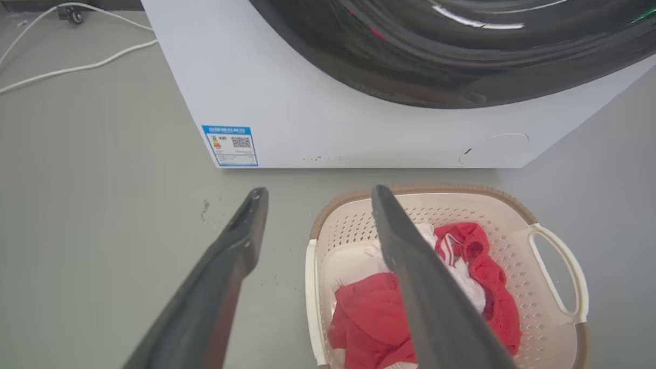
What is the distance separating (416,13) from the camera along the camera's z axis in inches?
9.80

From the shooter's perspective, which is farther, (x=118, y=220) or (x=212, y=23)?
(x=118, y=220)

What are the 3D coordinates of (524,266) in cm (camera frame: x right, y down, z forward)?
(26.8, 11.2, 35.5)

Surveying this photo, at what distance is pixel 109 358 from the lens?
36.2 cm

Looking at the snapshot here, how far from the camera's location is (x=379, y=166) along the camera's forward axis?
20.63 inches

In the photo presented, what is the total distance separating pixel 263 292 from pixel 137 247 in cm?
23.3

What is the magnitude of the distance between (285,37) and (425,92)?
171 millimetres

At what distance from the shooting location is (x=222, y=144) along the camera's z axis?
43.4cm

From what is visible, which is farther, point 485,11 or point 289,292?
point 289,292

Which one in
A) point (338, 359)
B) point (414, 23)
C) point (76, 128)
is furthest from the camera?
point (76, 128)

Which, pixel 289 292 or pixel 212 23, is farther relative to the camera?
pixel 289 292

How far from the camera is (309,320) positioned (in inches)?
10.18

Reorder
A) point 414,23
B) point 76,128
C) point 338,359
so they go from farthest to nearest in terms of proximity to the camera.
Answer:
point 76,128, point 338,359, point 414,23

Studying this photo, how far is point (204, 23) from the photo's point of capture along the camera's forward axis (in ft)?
0.836

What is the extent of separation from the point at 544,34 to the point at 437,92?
11.7 cm

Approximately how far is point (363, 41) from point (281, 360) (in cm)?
42.5

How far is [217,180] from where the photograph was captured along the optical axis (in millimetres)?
519

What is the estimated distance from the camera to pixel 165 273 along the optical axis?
0.426 m

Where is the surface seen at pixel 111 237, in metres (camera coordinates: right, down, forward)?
(-0.378, 0.093, 0.449)

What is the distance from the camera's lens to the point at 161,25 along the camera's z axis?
25.3 cm

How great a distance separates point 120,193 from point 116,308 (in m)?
0.212

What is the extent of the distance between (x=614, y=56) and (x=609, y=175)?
0.511 meters

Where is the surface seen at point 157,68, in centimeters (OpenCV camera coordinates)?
(-45.0, -30.6, 67.3)
